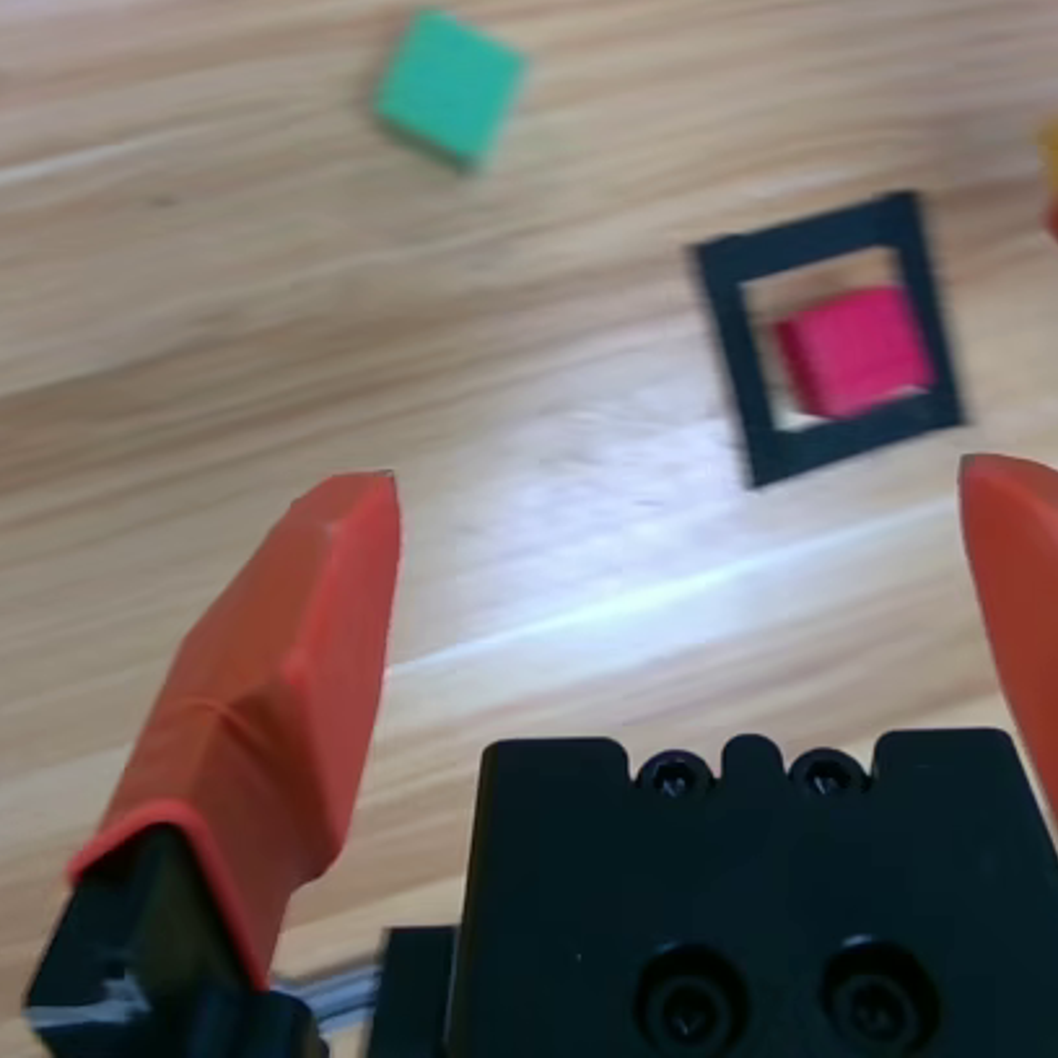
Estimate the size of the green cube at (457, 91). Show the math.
Physical span ≈ 4.3 cm
Edges: (395, 57), (507, 118)
Apparent span = √((507 - 395)² + (118 - 57)²) = 128 px
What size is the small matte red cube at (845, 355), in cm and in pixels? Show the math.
Physical span ≈ 5.3 cm
Edges: (788, 378), (916, 329)
Apparent span = √((916 - 788)² + (378 - 329)²) = 137 px
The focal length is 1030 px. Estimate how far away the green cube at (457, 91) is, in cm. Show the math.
Depth = focal length · physical span / apparent span = 1030 · 4.3 / 128 = 34.6 cm
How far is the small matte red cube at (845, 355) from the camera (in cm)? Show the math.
Depth = focal length · physical span / apparent span = 1030 · 5.3 / 137 = 39.8 cm
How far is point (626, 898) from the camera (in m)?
0.069
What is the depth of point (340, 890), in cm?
40.7
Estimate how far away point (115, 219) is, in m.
0.373
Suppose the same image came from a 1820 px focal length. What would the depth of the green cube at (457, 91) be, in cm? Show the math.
Depth = focal length · physical span / apparent span = 1820 · 4.3 / 128 = 61.1 cm
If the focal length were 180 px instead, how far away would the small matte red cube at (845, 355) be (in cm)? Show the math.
Depth = focal length · physical span / apparent span = 180 · 5.3 / 137 = 7.0 cm
